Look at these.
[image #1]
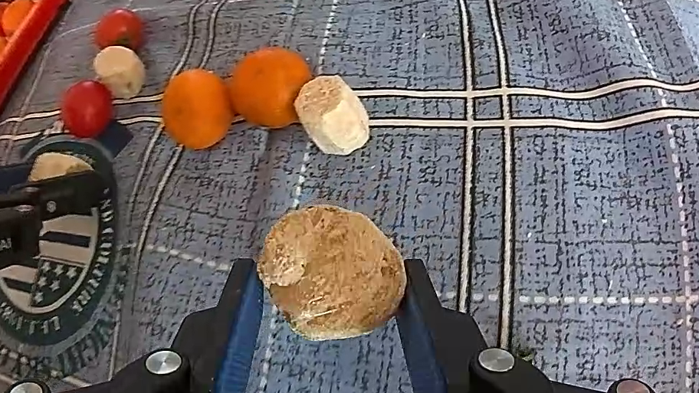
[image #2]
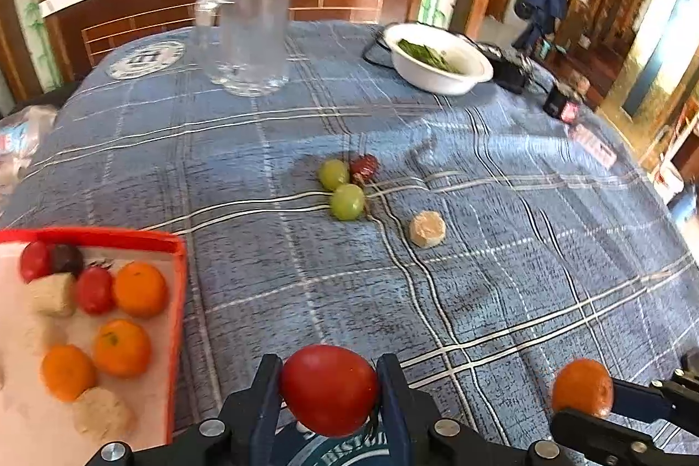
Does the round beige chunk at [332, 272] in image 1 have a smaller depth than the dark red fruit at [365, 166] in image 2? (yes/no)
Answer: yes
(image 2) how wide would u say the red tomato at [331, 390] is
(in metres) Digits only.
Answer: 0.034
